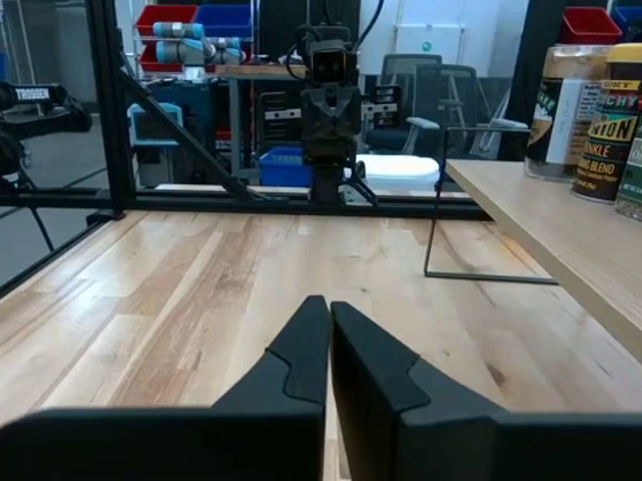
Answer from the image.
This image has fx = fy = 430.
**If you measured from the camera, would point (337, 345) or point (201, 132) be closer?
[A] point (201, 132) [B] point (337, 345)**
B

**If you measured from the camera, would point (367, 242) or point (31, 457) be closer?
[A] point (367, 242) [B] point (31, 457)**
B

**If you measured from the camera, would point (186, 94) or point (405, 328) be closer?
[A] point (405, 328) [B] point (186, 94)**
A

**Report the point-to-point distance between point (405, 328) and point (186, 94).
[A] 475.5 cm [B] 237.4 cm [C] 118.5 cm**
B

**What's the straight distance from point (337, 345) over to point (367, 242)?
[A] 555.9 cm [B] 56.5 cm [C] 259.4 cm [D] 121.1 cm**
B

